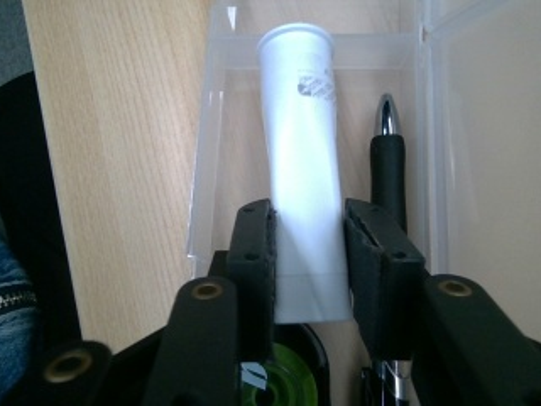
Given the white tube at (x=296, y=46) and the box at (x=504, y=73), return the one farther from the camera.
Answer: The box
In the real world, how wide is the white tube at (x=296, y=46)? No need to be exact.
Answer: About 2 centimetres
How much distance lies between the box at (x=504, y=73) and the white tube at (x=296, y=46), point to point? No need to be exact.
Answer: About 9 centimetres
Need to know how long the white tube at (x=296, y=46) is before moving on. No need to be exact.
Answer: About 8 centimetres
